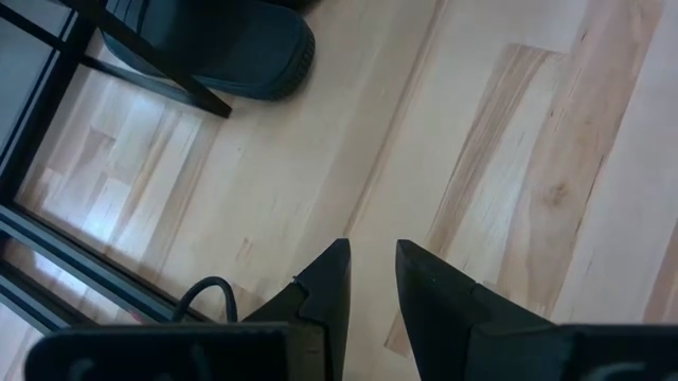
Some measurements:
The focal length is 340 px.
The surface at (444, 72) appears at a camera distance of 254 millimetres.
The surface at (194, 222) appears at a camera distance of 290 millimetres.
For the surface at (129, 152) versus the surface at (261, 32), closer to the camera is the surface at (261, 32).
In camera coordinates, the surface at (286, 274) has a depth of 259 millimetres.
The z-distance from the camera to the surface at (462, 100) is 247 millimetres.
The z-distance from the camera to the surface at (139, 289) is 276 millimetres.
